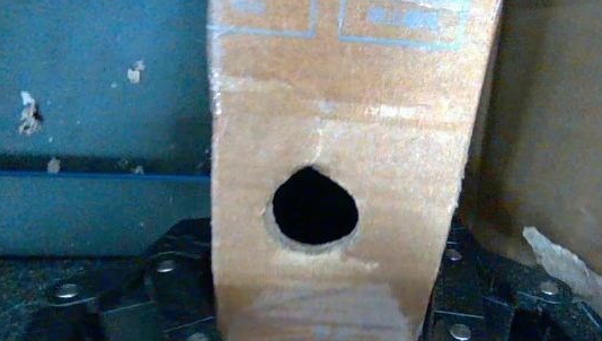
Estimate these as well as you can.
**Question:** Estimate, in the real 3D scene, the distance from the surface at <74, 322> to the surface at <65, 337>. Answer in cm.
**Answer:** 0.5cm

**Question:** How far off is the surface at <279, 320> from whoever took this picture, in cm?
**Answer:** 10.9cm

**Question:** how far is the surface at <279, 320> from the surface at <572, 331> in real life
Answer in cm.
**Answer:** 6.0cm

